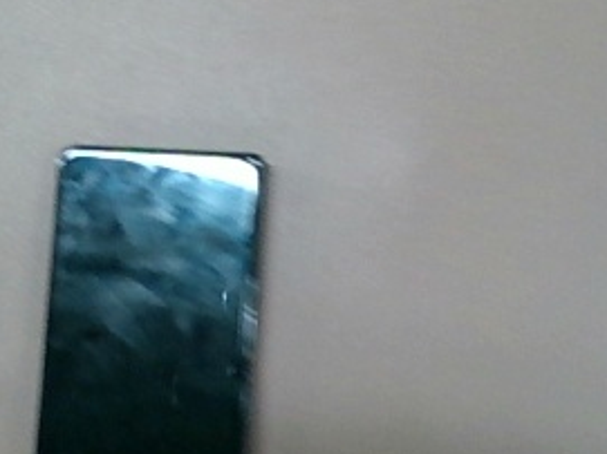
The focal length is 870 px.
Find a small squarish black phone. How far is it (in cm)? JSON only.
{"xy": [151, 334], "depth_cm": 29.4}
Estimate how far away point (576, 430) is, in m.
0.288
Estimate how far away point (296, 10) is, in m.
0.307
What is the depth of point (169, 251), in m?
0.296
